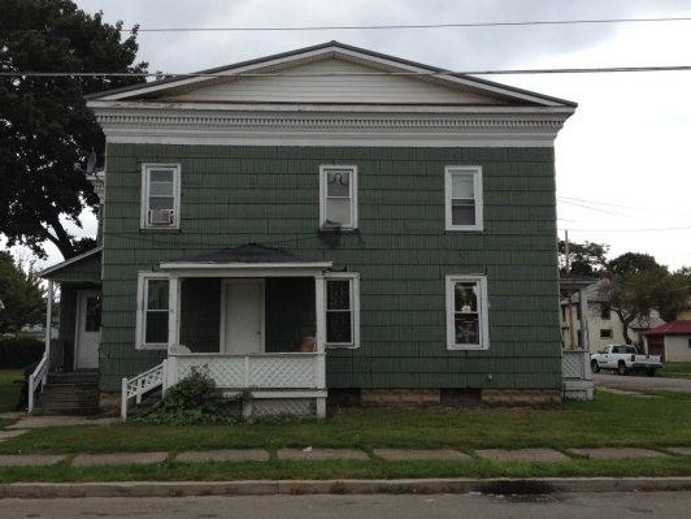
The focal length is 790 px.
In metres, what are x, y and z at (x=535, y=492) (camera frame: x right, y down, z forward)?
(2.19, 2.68, 9.24)

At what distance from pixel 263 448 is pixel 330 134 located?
8.22 meters

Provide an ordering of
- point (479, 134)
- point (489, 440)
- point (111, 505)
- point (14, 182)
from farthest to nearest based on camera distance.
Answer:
point (14, 182) > point (479, 134) > point (489, 440) > point (111, 505)

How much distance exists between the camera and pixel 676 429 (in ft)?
45.4

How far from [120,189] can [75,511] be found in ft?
33.0

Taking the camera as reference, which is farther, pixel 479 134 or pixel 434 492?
pixel 479 134

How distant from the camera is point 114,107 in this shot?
16793 mm

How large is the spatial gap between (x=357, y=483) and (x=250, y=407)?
640 centimetres

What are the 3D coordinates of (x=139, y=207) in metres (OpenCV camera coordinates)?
(-4.45, -1.12, 16.98)

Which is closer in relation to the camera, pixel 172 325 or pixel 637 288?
pixel 172 325

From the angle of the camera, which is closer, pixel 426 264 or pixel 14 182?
pixel 426 264

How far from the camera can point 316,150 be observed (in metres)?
17.6

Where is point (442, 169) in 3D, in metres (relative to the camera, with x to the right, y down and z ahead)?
(2.16, -2.01, 17.76)

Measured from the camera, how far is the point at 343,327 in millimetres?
17340

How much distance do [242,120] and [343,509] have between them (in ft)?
35.9

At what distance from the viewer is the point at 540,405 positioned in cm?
1748

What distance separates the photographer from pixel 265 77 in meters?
18.0

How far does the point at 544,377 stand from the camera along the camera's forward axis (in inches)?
691

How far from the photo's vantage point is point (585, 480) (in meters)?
9.41

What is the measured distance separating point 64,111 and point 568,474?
22.0 metres

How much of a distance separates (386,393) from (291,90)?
7.09 meters

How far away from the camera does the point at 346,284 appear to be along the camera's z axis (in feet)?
57.2

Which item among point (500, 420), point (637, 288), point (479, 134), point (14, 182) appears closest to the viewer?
point (500, 420)
